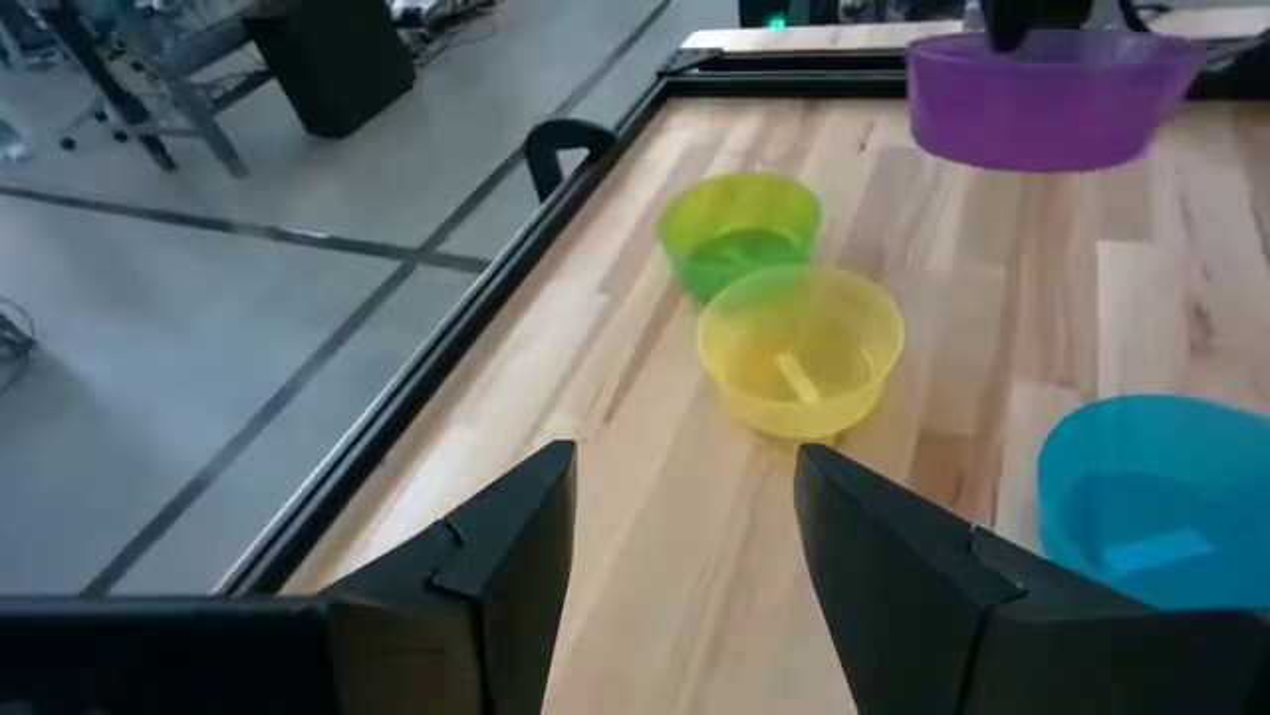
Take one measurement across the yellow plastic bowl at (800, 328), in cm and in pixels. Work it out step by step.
Real size ≈ 11.4 cm
Edges: (699, 352), (899, 352)
Size in pixels = 899 − 699 = 200 px
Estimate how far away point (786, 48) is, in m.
0.71
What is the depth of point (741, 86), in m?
0.68
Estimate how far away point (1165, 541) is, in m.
0.30
